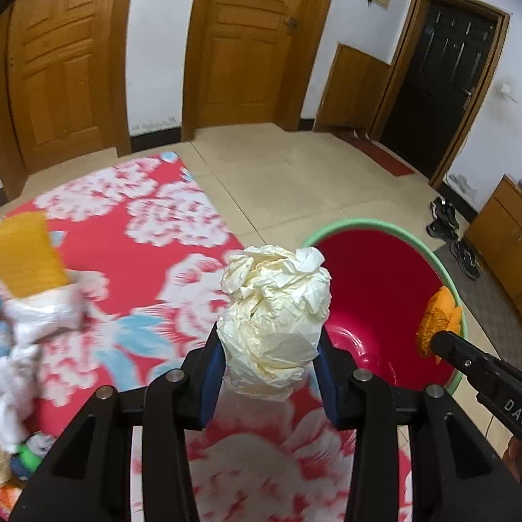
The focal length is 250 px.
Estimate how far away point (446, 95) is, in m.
1.40
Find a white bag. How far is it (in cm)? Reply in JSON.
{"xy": [270, 329], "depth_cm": 8.9}
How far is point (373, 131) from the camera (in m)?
2.14
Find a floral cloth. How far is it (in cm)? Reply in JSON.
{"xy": [135, 231], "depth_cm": 20.7}
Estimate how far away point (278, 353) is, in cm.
8.7
